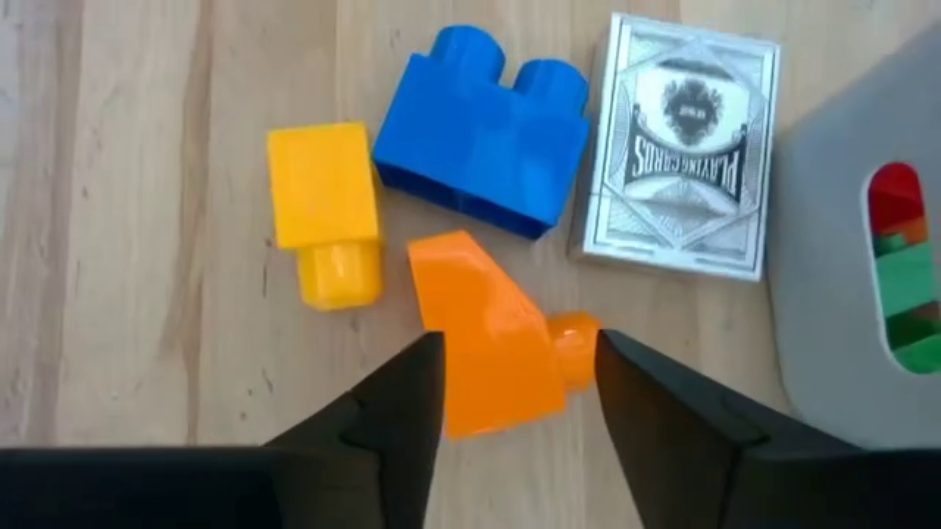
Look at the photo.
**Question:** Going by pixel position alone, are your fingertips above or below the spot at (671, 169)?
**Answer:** Below.

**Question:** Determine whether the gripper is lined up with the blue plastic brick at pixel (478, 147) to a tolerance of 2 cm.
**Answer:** No.

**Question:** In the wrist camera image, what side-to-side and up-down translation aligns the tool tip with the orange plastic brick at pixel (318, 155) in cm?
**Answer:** Left 5.9 cm, then up 3.7 cm.

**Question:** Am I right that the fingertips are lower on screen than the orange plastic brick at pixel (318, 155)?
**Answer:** Yes.

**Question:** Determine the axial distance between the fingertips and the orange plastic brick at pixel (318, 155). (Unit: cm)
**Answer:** 5.5 cm.

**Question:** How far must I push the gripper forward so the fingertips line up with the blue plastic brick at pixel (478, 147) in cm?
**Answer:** 6.0 cm.

